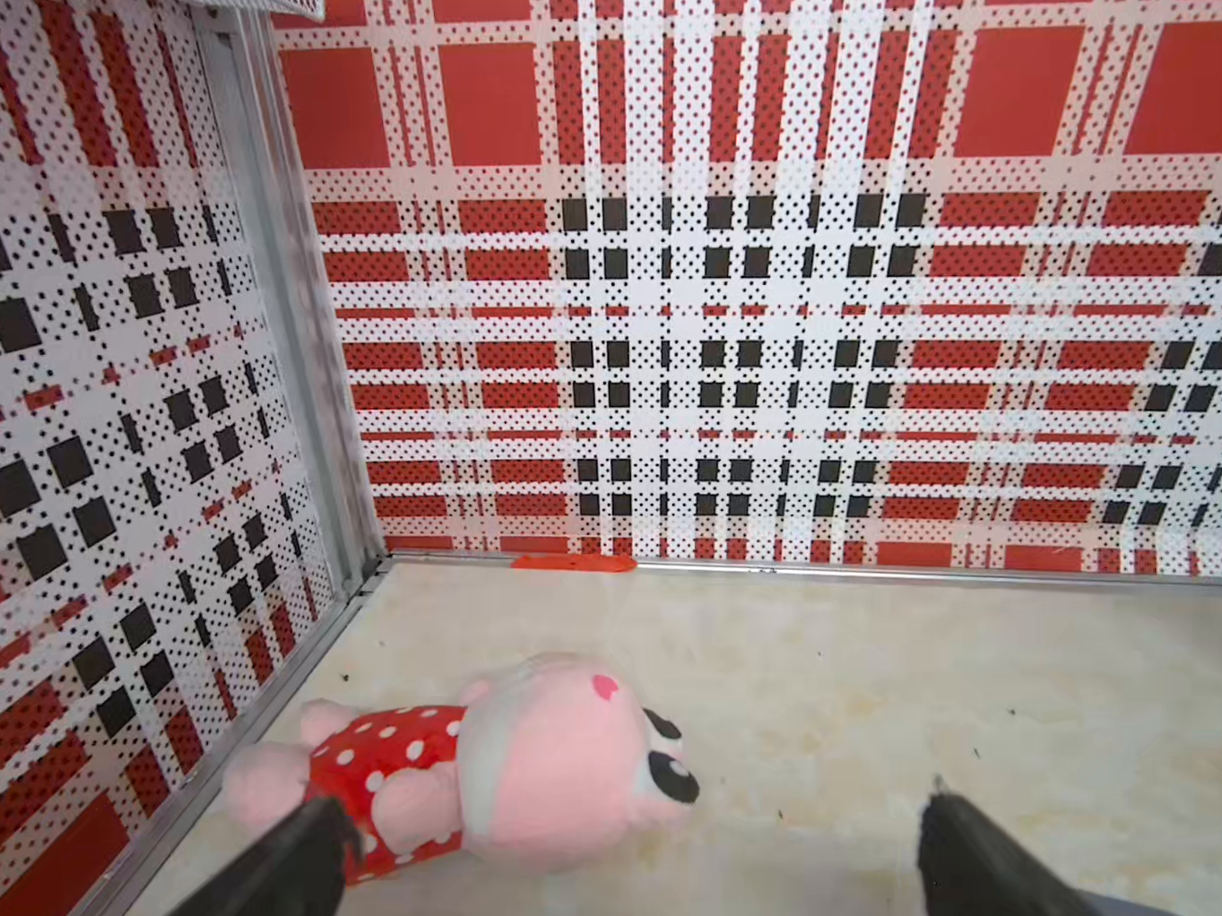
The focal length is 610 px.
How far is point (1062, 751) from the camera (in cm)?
35.9
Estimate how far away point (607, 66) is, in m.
0.42
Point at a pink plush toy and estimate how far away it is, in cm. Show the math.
Pixel: (525, 774)
Edges: (243, 824), (680, 735)
Apparent size = √((680 - 243)² + (824 - 735)²) = 446 px
Physical size ≈ 20.6 cm
Depth = focal length × physical size / apparent size = 610 × 20.6 / 446 = 28.2 cm
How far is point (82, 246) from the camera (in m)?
0.33
